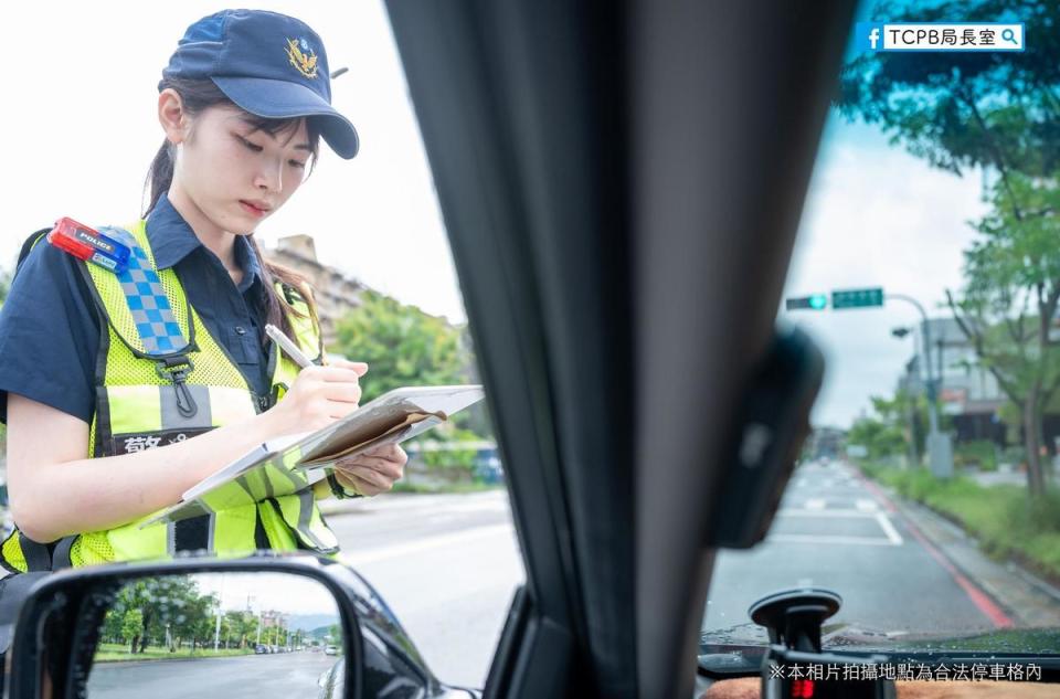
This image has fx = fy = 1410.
Out of the spot at pixel column 776, row 187 and the clipboard located at column 318, row 451, closest to the camera is the spot at pixel column 776, row 187.
The distance from the camera to the navy blue police cap located at column 265, row 67 is 1.4m.
The scene depth at the spot at pixel column 644, row 520 is 1.3m.
